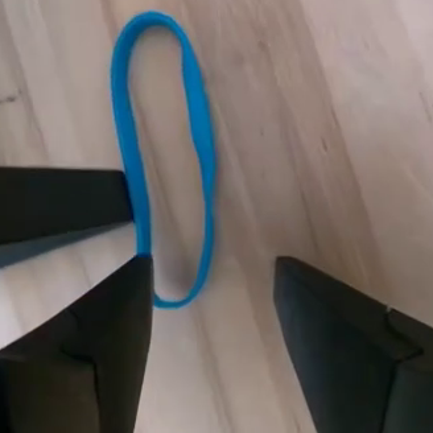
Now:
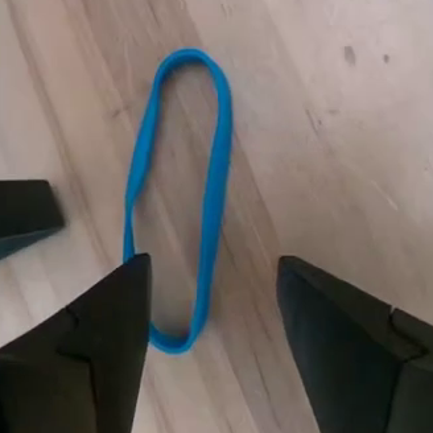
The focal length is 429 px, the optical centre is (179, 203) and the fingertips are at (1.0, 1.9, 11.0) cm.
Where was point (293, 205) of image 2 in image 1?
[395, 198]
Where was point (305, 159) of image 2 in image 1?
[415, 147]
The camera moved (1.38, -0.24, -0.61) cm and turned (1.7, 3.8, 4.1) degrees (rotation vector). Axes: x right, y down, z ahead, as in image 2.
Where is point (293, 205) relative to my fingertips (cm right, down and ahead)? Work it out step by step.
Match in image 1: (395, 198)
Lens distortion: small
Without the rotation = (395, 198) rotated by (-1.7, -3.8, -4.1) degrees = (360, 197)
Parallax in x = 360 - 293 = 67 px
Pixels from centre = 360 - 179 = 181 px
Depth = (focal length * move right - pixels from centre * move ahead) / parallax = (429 * 1.38 - 181 * (-0.61)) / 67 = (592.02 - (-110.41)) / 67 = 702.43 / 67 = 10.5 cm
Right of the camera = (x - centre x) * depth / focal length = (293 - 179) * 10.5 / 429 = 2.8 cm
Down from the camera = (y - centre y) * depth / focal length = (205 - 203) * 10.5 / 429 = 0.0 cm
Offset = (right, down, depth) - fingertips = (2.8, 0.0, 10.5) - (1.0, 1.9, 11.0) = (1.8, -1.9, -0.5) cm
Between the fingers? no
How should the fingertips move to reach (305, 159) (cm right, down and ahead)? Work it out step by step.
Match in image 1: (415, 147)
Lens distortion: small
Without the rotation = (415, 147) rotated by (-1.7, -3.8, -4.1) degrees = (374, 146)
Parallax in x = 374 - 305 = 69 px
Pixels from centre = 374 - 179 = 195 px
Depth = (focal length * move right - pixels from centre * move ahead) / parallax = (429 * 1.38 - 195 * (-0.61)) / 69 = (592.02 - (-118.95)) / 69 = 710.97 / 69 = 10.3 cm
Right of the camera = (x - centre x) * depth / focal length = (305 - 179) * 10.3 / 429 = 3.0 cm
Down from the camera = (y - centre y) * depth / focal length = (159 - 203) * 10.3 / 429 = -1.1 cm
Offset = (right, down, depth) - fingertips = (3.0, -1.1, 10.3) - (1.0, 1.9, 11.0) = (2.0, -3.0, -0.7) cm
Between the fingers? no
